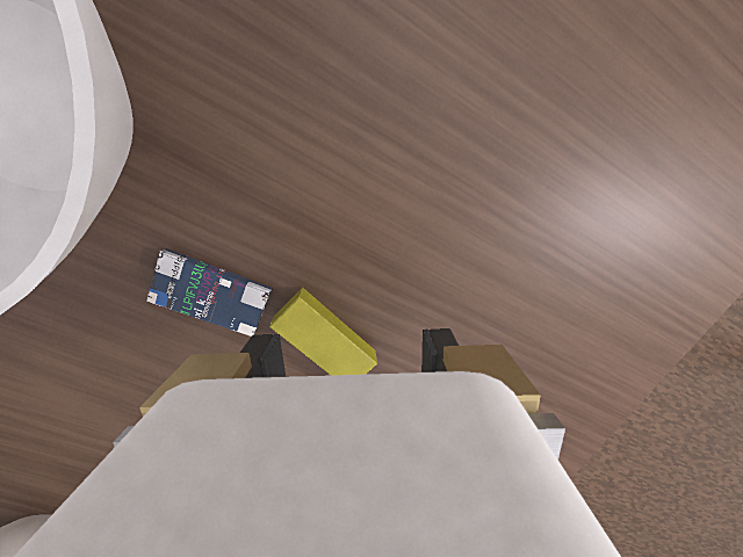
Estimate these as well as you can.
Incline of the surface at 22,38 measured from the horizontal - 0 deg
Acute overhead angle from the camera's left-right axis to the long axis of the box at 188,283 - 25 deg
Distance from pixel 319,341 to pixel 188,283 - 3.2 inches
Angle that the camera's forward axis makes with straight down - 19 deg
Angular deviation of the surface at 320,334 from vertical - 90 deg
